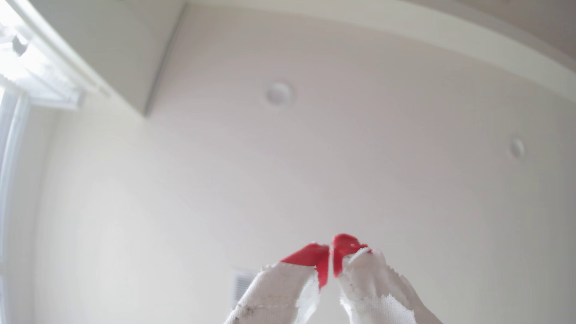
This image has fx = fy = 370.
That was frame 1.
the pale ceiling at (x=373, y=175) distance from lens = 4.7 feet
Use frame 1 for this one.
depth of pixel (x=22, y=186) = 4.1 feet
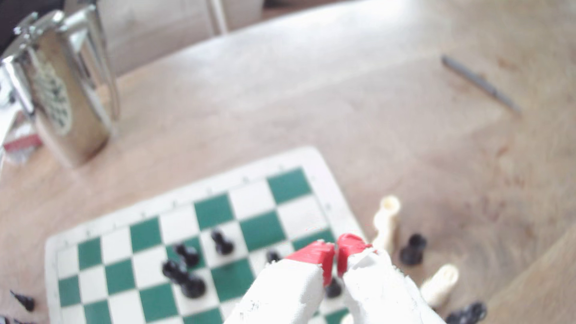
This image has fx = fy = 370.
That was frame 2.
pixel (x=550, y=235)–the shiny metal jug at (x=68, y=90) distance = 1.6 feet
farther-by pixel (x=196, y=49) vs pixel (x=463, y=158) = 0.4 feet
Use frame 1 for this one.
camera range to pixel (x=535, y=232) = 4.6 feet
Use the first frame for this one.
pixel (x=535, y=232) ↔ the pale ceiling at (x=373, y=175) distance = 2.9 feet
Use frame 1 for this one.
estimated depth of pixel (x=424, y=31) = 4.8 feet
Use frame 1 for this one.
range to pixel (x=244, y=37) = 4.9 feet
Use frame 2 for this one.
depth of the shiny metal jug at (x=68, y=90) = 1.0 feet
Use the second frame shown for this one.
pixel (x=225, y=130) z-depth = 1.2 feet
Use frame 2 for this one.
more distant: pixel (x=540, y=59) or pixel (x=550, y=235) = Pixel (x=540, y=59)
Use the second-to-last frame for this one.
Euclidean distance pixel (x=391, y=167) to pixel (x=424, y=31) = 2.1 feet
